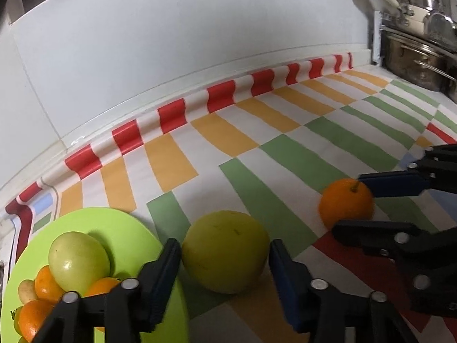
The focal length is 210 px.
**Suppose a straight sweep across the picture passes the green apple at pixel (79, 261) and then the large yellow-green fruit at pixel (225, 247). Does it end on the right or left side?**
right

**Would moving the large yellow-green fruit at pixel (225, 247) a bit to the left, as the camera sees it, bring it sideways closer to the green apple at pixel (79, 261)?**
yes

